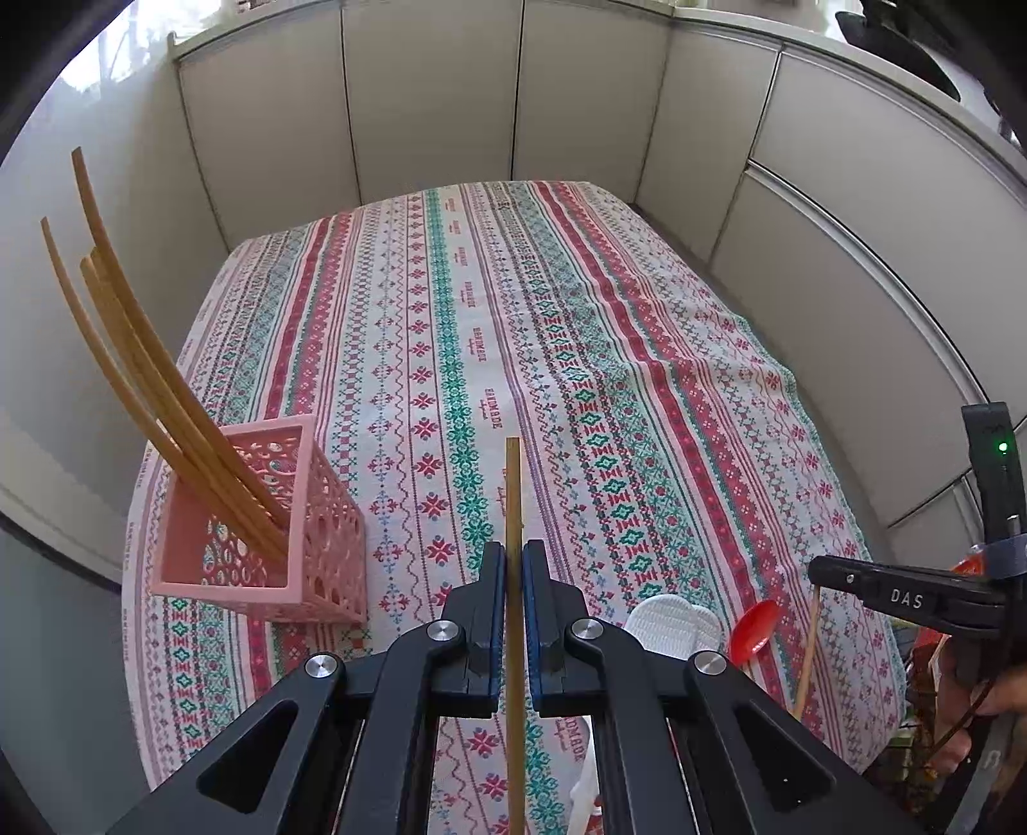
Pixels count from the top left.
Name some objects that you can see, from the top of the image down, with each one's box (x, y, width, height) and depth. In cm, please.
1. patterned tablecloth: [123, 182, 780, 653]; 27.2 cm
2. pink plastic basket: [150, 416, 217, 208]; 14.7 cm
3. white plastic spatula: [567, 594, 156, 241]; 20.2 cm
4. red spoon: [728, 599, 54, 69]; 20.3 cm

